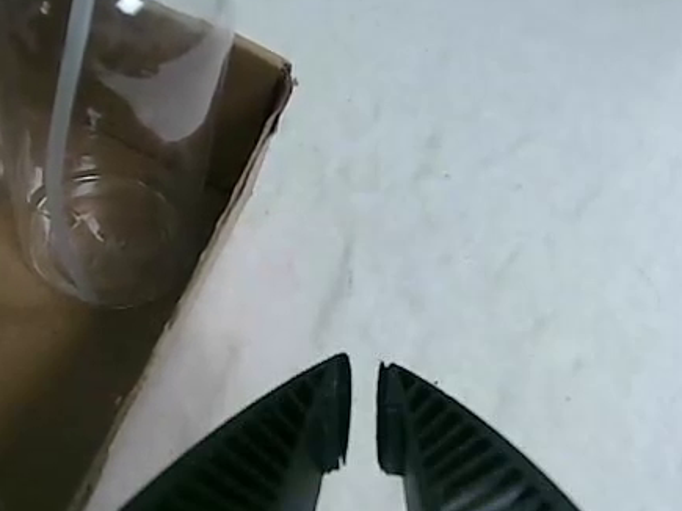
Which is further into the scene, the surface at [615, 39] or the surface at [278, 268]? The surface at [615, 39]
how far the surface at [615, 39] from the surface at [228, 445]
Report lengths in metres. 0.299 m
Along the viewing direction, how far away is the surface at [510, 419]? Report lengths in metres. 0.206 m
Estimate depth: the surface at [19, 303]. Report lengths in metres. 0.181 m
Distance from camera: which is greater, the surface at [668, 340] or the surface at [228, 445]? The surface at [668, 340]
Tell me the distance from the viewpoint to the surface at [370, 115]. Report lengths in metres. 0.257 m
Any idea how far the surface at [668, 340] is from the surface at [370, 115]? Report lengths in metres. 0.133 m
